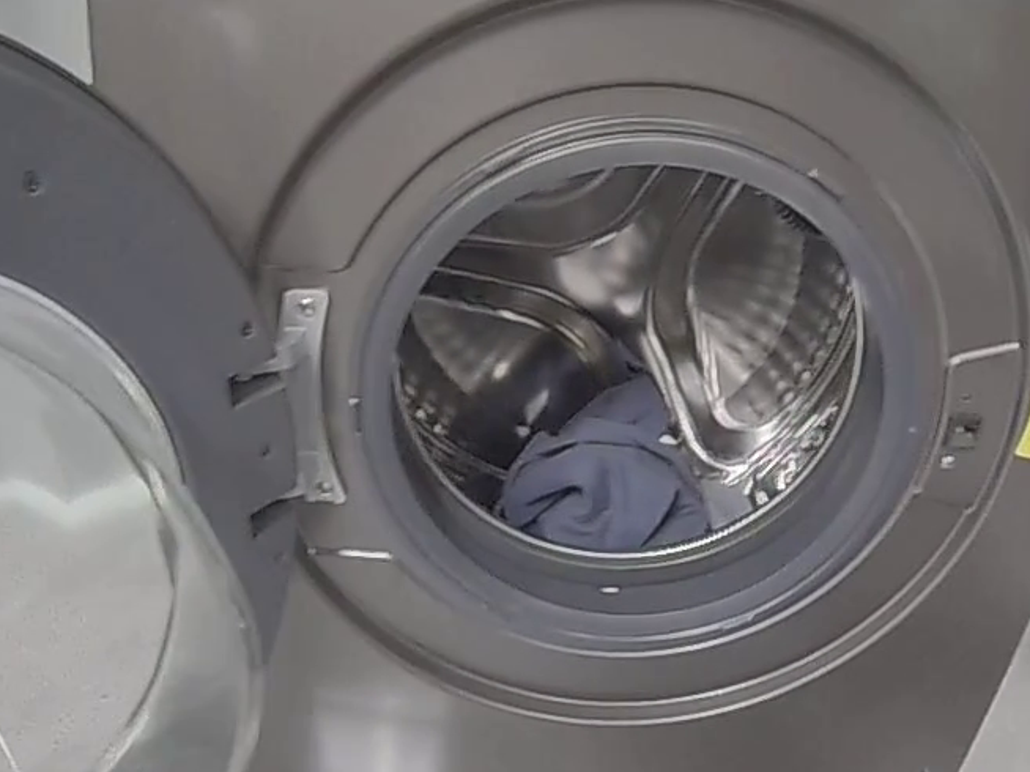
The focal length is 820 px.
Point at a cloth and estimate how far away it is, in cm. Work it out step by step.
Location: (603, 484)
Opposite edges: (567, 420), (620, 551)
Span in the image = sqrt((620 - 567)**2 + (551 - 420)**2) = 141 px
True span ~ 10.4 cm
Depth = focal length * true span / span in the image = 820 * 10.4 / 141 = 60.5 cm
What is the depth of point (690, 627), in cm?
50.9
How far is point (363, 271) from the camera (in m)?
0.42
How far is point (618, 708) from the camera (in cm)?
54.0
